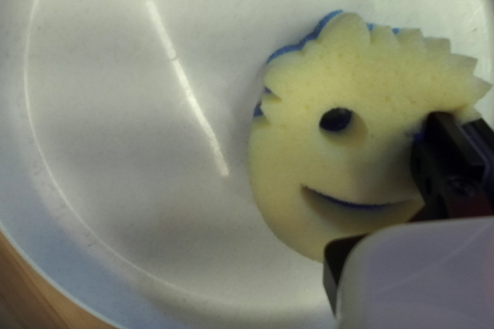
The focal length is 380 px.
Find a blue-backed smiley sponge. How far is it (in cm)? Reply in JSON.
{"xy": [356, 82], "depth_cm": 14.2}
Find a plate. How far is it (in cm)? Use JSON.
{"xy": [116, 33], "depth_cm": 16.4}
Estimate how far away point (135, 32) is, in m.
0.16
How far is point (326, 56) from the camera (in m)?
0.14
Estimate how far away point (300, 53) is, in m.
0.14
